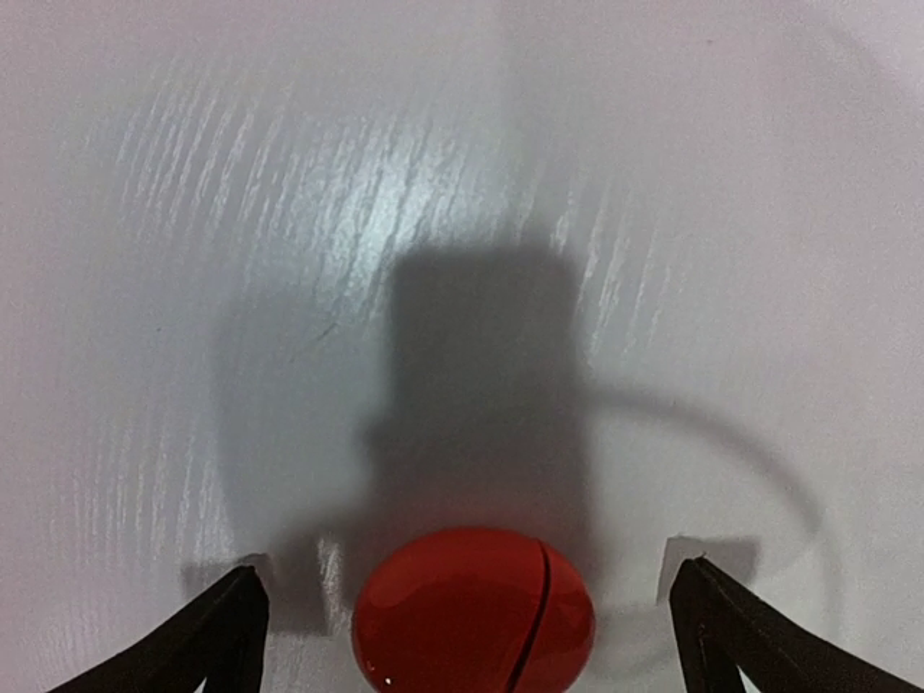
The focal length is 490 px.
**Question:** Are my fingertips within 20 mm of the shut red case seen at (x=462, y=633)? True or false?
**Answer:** True.

